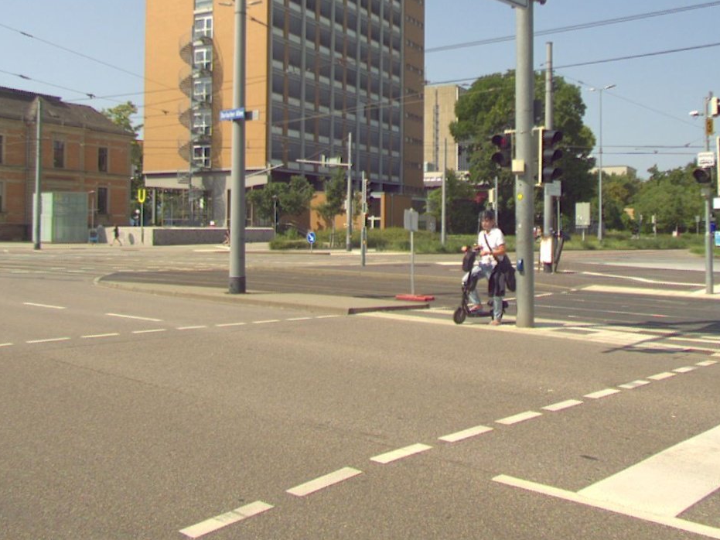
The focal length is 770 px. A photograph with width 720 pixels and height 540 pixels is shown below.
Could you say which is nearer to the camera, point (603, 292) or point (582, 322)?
point (582, 322)

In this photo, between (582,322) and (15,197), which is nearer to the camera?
(582,322)

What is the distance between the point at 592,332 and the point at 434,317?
2.76 m

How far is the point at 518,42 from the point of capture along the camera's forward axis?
38.2 feet

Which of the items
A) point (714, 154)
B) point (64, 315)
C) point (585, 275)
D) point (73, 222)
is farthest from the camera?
point (73, 222)

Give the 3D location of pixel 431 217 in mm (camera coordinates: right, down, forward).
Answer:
(7056, -5036, 76358)

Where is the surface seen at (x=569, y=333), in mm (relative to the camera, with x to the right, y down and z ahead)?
(2997, 860, 11220)

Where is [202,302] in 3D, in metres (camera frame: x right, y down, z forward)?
(-3.18, 0.61, 15.63)

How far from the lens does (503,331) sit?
11253 mm

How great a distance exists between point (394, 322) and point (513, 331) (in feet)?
6.02

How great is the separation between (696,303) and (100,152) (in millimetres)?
71042

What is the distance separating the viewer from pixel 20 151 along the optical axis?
6946 centimetres

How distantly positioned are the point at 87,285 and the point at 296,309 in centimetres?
944

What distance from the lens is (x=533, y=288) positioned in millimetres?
11817

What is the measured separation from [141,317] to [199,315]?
41.1 inches

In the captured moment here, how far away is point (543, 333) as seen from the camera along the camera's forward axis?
11.2 meters

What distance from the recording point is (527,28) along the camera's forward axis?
11.6 meters

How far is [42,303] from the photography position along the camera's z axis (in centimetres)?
1471

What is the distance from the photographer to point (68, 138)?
73.4 metres

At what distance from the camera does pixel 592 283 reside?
21.4 m

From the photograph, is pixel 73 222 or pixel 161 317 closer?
pixel 161 317

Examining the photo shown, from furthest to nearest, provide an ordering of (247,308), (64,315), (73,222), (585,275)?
(73,222)
(585,275)
(247,308)
(64,315)

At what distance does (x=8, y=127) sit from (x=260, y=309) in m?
63.4
